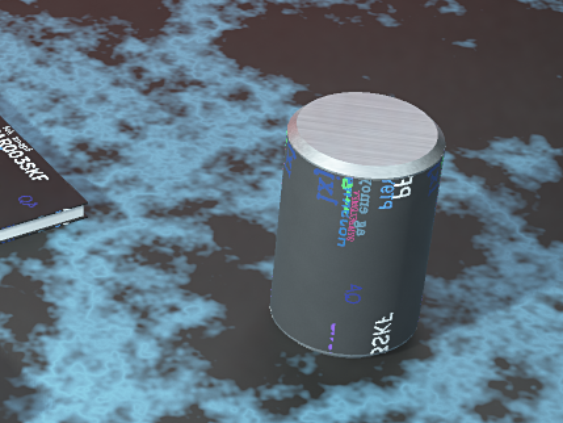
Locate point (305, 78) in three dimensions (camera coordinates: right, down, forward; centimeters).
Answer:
(1.4, -8.0, 116.9)

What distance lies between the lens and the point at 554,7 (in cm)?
127.1

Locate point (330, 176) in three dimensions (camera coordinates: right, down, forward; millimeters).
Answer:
(22, -16, 888)

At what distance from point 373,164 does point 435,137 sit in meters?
0.041

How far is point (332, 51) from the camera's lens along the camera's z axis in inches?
47.17

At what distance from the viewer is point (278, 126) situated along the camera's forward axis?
1.120 metres

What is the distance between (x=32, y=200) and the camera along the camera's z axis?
1.018 metres

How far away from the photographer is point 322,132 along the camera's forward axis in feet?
2.972

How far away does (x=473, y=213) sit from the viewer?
1061 millimetres

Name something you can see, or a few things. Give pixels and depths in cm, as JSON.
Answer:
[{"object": "can", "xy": [354, 223], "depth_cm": 89.7}]

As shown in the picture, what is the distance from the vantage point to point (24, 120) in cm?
110.3

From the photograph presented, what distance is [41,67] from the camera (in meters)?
1.154
